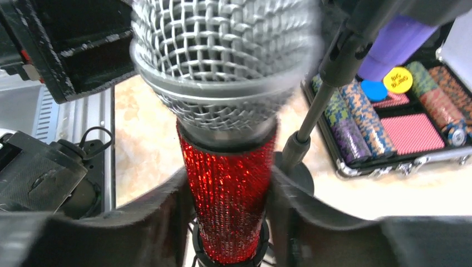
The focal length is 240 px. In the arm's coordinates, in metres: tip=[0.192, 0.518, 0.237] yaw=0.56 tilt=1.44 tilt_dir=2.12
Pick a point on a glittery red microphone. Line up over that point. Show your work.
Glittery red microphone: at (221, 55)
Going straight down, the gripper lands at: (224, 236)
Error right in the picture ≈ -0.004 m
Error up in the picture ≈ -0.018 m, after correcting for the viewing angle (in raw pixels, the point is above the landing spot)
Picture right, in the arm's axes = (cos(yaw), sin(yaw)) = (cos(0.56), sin(0.56)) = (0.847, 0.531)
Picture up, in the arm's axes = (-sin(yaw), cos(yaw)) = (-0.531, 0.847)
Move = error right * picture right + error up * picture up = -0.004 * (0.847, 0.531) + (-0.018) * (-0.531, 0.847) = (0.006, -0.017) m
Goal = tip + move = (0.192, 0.518) + (0.006, -0.017) = (0.198, 0.501) m
Length of the move = sqrt(0.006^2 + (-0.017)^2) = 0.018 m
Lined up already (within 0.02 m)? 0.018 < 0.02, so yes
